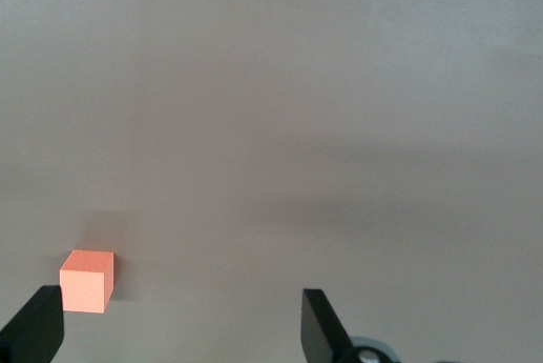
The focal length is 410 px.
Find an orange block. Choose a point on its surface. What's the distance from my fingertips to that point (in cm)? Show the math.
Where the fingertips would meet: at (186, 296), depth ≈ 16.4 cm
Orange block: at (87, 271), depth ≈ 55.1 cm
Forward = object depth - fingertip depth = 55.1 - 16.4 = 38.7 cm
Right of the fingertips ≈ -15.9 cm
Down from the fingertips ≈ 10.9 cm
Straight-line distance = sqrt(forward^2 + right^2 + down^2) = sqrt(38.7^2 + (-15.9)^2 + 10.9^2) = 43.2 cm
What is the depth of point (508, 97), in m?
0.558
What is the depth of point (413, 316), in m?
0.642
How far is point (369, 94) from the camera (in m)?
0.553
